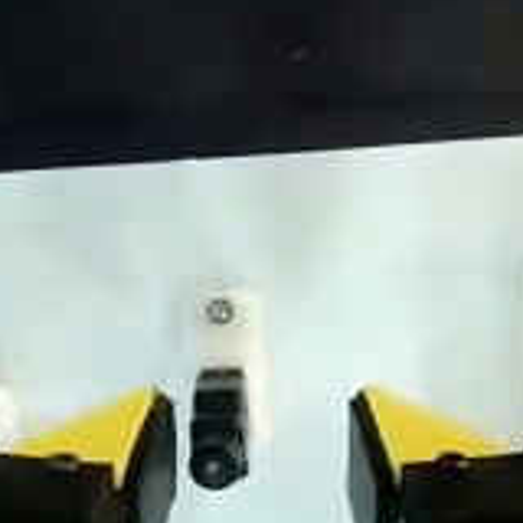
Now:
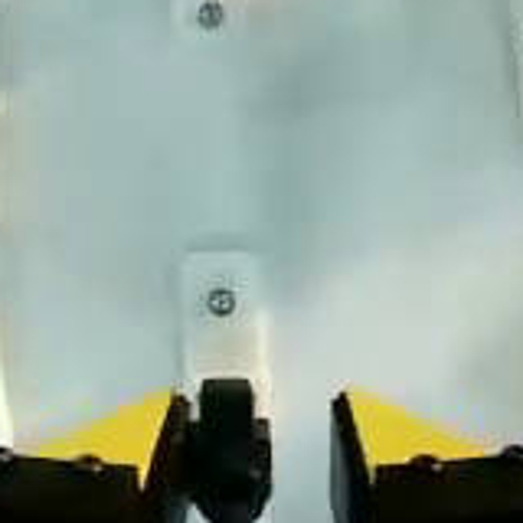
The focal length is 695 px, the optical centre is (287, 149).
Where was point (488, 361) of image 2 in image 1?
out of view
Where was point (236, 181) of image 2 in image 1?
out of view
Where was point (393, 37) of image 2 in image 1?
hidden
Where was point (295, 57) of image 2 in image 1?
[324, 491]
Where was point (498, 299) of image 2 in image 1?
out of view
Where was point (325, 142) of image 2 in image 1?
out of view
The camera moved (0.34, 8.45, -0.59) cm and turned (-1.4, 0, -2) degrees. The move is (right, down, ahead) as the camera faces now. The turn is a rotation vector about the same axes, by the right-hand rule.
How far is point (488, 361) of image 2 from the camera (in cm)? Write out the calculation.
Match in image 1: out of view, so can't triangulate
Depth ≈ 13.1 cm
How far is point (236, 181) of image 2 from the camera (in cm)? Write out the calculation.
Match in image 1: out of view, so can't triangulate
Depth ≈ 13.3 cm
